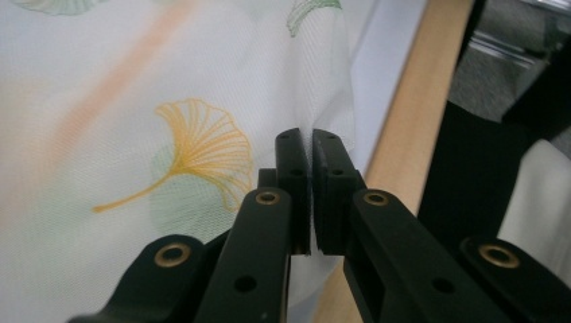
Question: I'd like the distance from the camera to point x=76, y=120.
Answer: About 12.0 cm

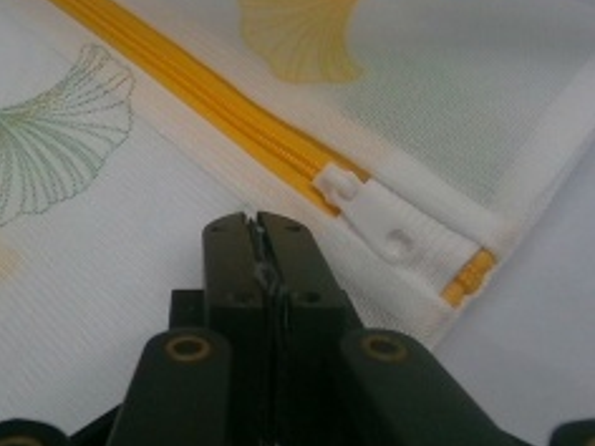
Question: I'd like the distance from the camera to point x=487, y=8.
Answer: About 13.8 cm

